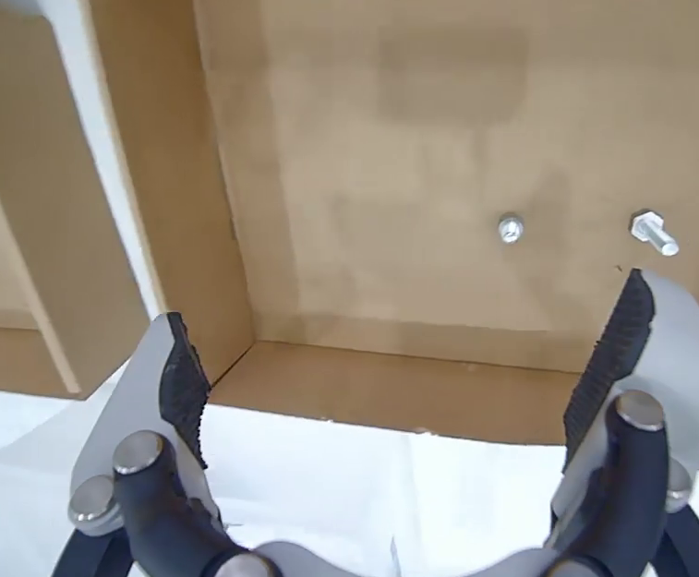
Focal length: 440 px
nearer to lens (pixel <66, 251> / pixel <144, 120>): Pixel <144, 120>
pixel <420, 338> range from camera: 27 cm
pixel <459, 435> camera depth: 21 cm
